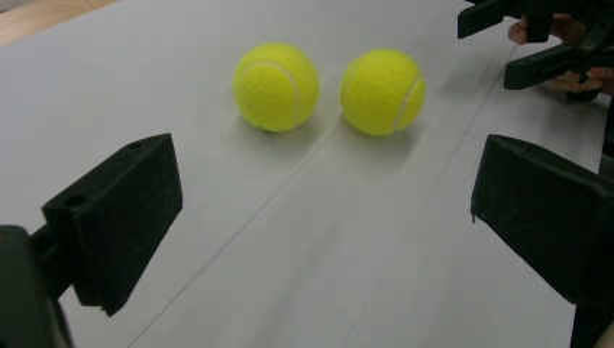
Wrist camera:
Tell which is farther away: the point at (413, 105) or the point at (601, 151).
the point at (601, 151)
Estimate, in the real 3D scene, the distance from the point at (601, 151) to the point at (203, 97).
approximately 36.3 cm
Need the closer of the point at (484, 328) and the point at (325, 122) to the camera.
the point at (484, 328)
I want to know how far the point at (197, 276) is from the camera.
approximately 18.7 cm
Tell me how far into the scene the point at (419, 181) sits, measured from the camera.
approximately 24.7 cm
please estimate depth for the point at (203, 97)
approximately 27.5 cm
